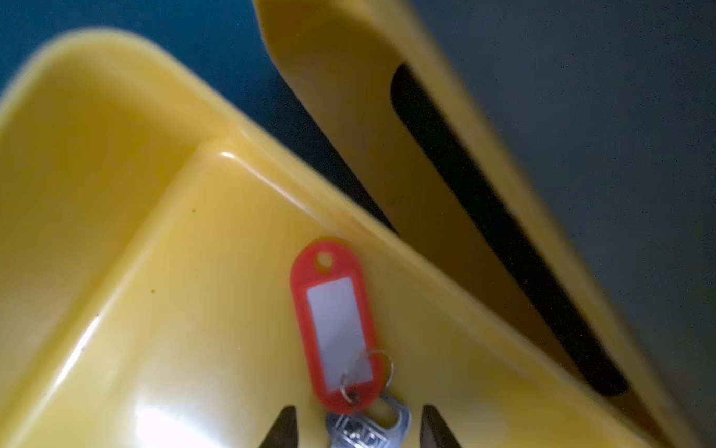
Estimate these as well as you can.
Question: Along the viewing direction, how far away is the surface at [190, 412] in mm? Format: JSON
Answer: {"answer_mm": 104}

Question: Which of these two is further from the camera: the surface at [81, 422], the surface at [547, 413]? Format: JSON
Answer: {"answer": "surface at [547, 413]"}

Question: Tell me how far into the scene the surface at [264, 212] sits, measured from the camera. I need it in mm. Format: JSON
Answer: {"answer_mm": 109}

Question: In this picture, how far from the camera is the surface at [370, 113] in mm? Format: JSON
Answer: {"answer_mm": 115}

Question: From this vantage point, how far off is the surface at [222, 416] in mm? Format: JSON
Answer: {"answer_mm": 106}

